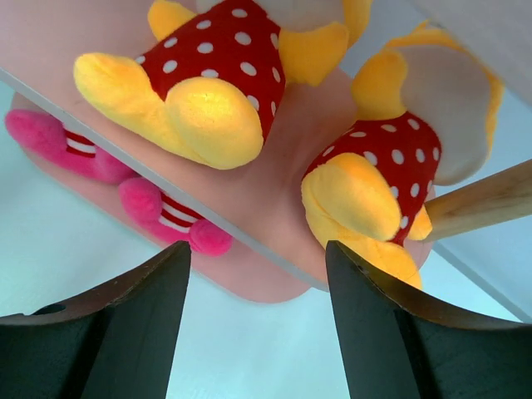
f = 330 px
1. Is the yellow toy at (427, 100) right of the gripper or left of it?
right
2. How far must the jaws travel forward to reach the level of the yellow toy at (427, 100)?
about 8.4 cm
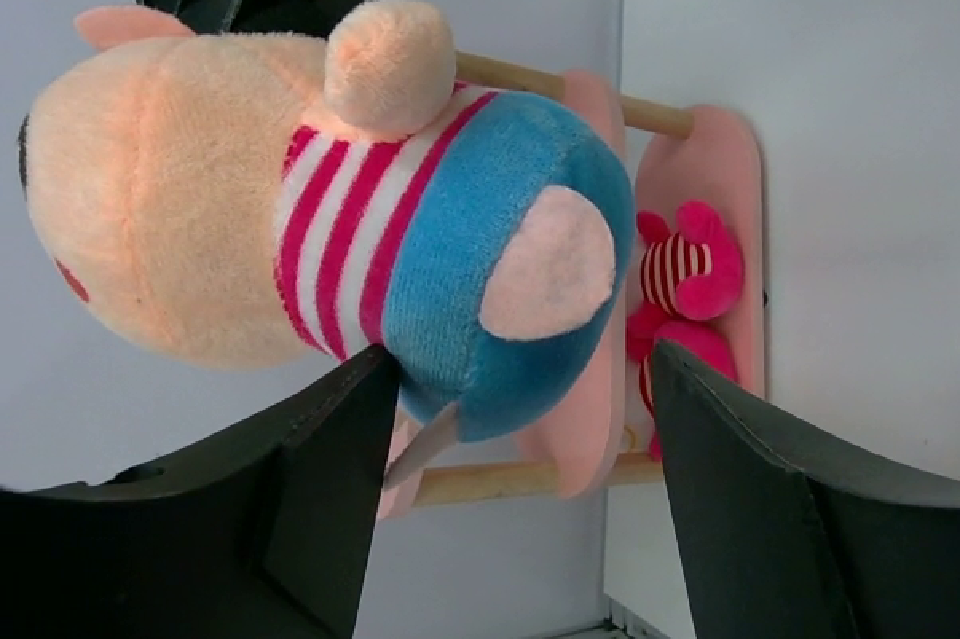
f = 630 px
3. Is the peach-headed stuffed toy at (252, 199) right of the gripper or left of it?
left
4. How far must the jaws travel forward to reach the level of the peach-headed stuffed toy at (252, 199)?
about 2.1 cm
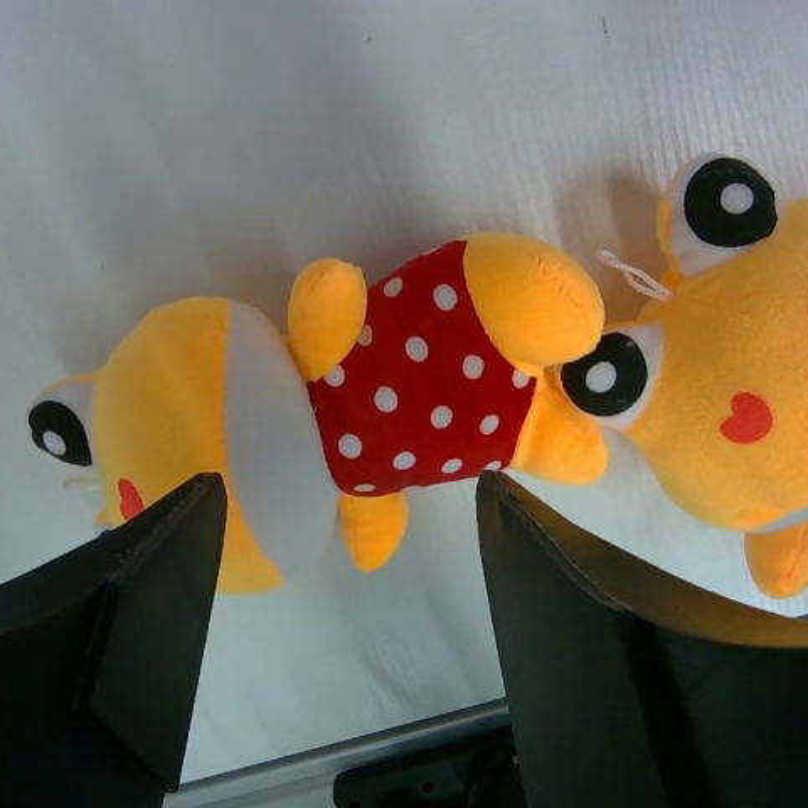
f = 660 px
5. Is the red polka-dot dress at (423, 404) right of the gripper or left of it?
right
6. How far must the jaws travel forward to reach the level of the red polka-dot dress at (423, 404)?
about 5.9 cm
